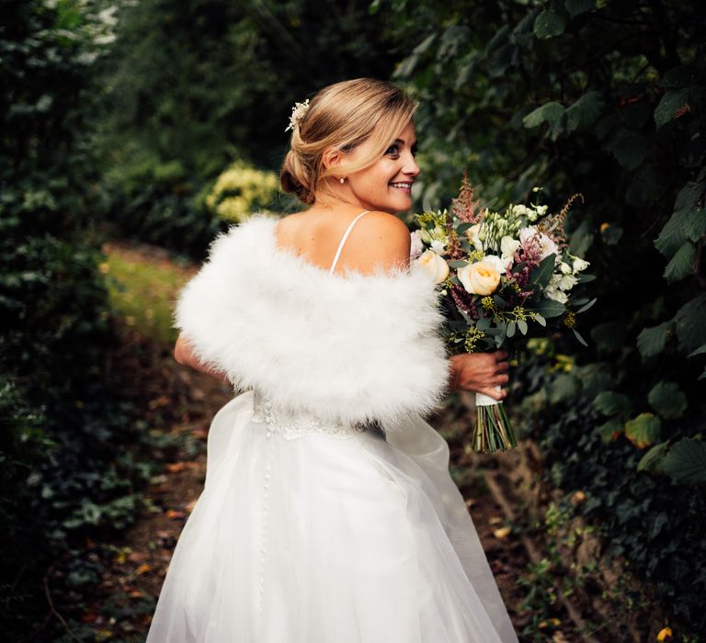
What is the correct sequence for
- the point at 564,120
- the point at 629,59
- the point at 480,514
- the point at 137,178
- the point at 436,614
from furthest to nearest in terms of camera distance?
the point at 137,178, the point at 480,514, the point at 629,59, the point at 564,120, the point at 436,614

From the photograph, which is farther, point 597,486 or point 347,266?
point 597,486

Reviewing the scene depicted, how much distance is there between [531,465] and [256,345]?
2.57 meters

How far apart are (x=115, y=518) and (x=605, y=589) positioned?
2771 millimetres

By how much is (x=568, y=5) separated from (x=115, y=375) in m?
4.89

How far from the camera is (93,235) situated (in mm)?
5996

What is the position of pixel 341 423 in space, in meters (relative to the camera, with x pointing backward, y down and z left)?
(-2.24, 0.32, 0.04)

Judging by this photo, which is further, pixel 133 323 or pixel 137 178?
pixel 137 178

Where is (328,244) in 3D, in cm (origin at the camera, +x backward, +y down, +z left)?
(-222, -24, 8)

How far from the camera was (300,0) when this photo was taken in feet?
33.2

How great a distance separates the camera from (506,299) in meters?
2.31

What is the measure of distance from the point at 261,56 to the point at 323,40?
1271mm

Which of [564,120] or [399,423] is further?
[564,120]

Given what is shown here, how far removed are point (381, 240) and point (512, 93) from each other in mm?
2163

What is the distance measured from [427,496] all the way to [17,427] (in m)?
2.09

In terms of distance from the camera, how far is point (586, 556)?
3426 mm

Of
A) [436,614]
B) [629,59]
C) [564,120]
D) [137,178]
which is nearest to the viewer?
[436,614]

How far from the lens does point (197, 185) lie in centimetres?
1113

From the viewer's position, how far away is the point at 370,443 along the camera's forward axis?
231 centimetres

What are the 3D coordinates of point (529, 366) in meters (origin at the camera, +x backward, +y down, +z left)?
(-4.38, 0.28, -1.08)

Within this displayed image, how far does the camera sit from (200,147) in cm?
1181

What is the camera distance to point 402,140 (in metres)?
2.34

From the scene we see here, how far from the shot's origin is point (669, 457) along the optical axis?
2.41 meters
